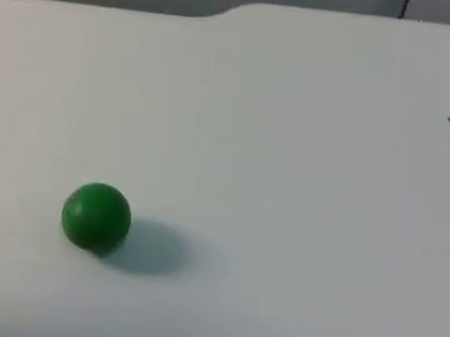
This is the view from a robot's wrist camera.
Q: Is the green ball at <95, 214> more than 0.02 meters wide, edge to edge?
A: yes
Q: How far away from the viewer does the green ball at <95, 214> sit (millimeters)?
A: 467 millimeters
